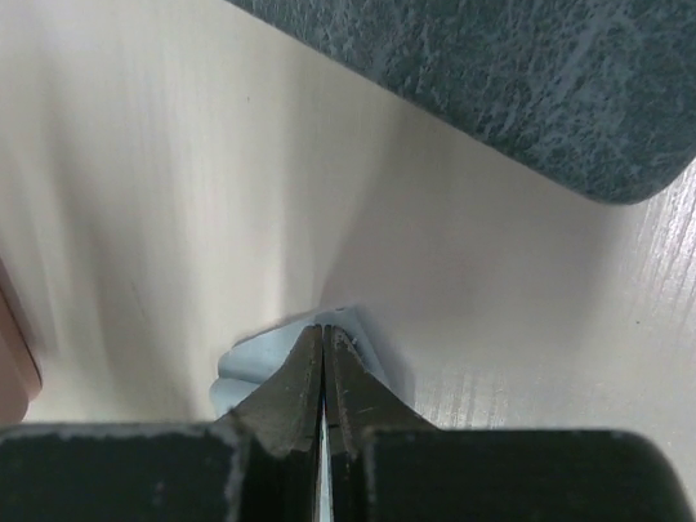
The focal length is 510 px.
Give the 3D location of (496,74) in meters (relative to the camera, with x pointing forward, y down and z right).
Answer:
(0.077, -0.028, 0.022)

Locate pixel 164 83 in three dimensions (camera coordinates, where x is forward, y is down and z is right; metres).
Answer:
(0.148, -0.052, -0.054)

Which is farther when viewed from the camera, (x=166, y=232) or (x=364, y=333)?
(x=166, y=232)

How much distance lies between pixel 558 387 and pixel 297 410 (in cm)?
7.3

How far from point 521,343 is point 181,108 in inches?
4.52

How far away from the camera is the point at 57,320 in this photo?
0.217 metres

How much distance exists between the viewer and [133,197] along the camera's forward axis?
17.0 centimetres

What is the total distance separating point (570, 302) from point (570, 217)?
2.0 centimetres

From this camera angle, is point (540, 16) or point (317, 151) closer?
point (540, 16)

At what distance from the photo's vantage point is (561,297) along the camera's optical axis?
0.117m

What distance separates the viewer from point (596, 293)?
11.3 centimetres

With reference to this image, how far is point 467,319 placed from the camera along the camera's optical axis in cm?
12.9

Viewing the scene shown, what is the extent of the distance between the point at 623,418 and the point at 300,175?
100 mm

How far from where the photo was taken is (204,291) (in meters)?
0.169

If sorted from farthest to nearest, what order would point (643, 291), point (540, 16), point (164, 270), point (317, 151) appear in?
point (164, 270)
point (317, 151)
point (643, 291)
point (540, 16)

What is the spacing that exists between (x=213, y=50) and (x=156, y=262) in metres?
0.075

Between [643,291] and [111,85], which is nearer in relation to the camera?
[643,291]

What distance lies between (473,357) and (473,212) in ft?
0.127

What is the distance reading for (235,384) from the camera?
175 millimetres

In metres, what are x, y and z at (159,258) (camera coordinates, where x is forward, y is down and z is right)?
(0.173, -0.001, -0.066)

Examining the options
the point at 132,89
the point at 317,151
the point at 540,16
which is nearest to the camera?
the point at 540,16

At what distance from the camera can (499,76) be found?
0.077m

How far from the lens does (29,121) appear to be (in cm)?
18.1
